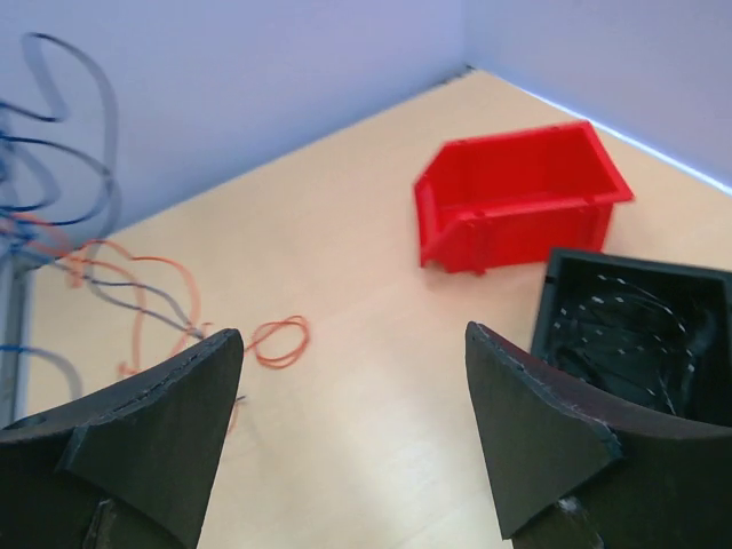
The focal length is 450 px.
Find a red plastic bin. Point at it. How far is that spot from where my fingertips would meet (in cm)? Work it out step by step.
Where the fingertips would meet: at (352, 336), depth ≈ 14.9 cm
Red plastic bin: at (492, 197), depth ≈ 49.1 cm
Ahead = object depth − fingertip depth = 49.1 − 14.9 = 34.2 cm
Right of the fingertips ≈ 14.0 cm
Down from the fingertips ≈ -10.7 cm
Straight-line distance = √(ahead² + right² + down²) = √(34.2² + 14.0² + (-10.7)²) = 38.5 cm
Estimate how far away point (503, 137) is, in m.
0.44
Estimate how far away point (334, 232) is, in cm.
51.6
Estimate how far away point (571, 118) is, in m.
0.57
